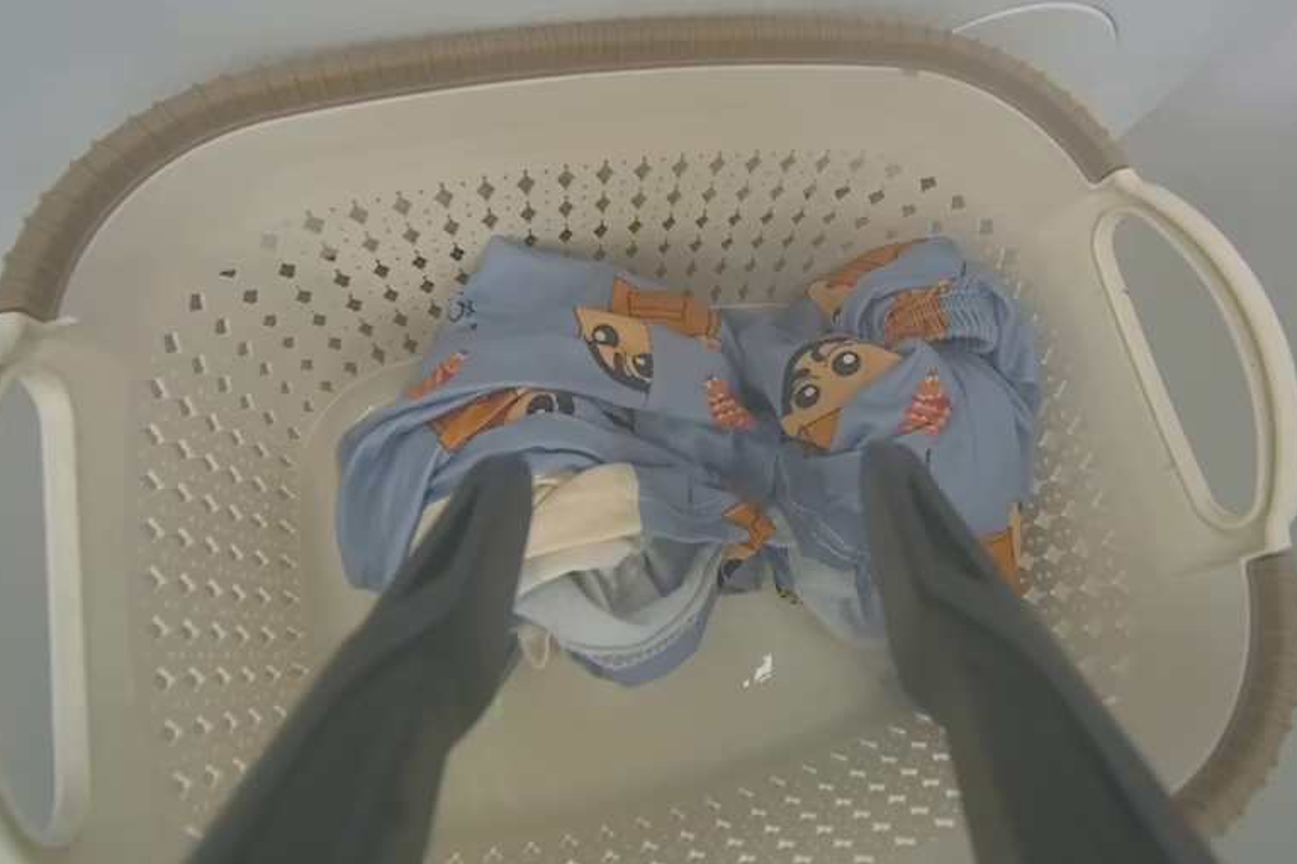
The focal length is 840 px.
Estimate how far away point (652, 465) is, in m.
0.25
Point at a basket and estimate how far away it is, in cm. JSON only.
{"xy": [710, 808], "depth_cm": 27.5}
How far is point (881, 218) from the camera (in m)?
0.30
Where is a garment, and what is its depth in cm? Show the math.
Pixel: (574, 370)
Edge pixels: (405, 396), (771, 532)
Size in pixels = sqrt((771 - 405)^2 + (532 - 396)^2) = 390 px
Physical size ≈ 12.4 cm
Depth = focal length * physical size / size in pixels = 840 * 12.4 / 390 = 26.7 cm
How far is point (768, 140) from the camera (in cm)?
26.9
